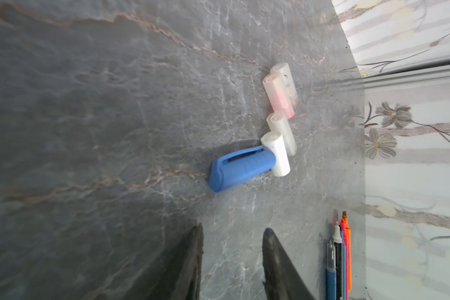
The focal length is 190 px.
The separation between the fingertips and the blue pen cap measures 3.1 cm.
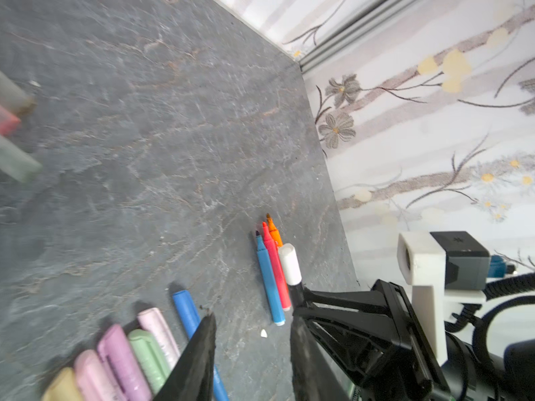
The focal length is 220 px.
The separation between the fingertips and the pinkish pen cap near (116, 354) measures 12.1 cm.
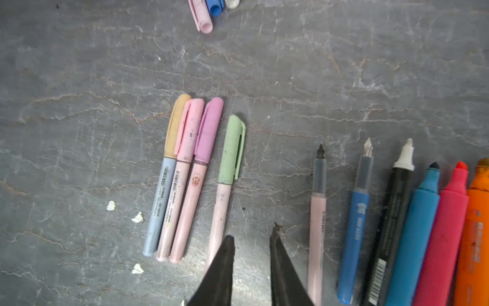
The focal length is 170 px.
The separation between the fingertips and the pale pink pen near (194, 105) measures 12.4 cm.
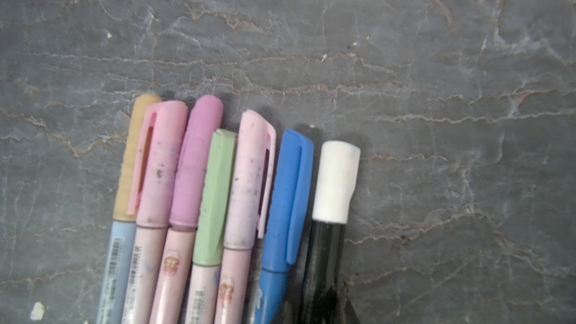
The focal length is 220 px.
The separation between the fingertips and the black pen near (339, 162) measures 6.1 cm.
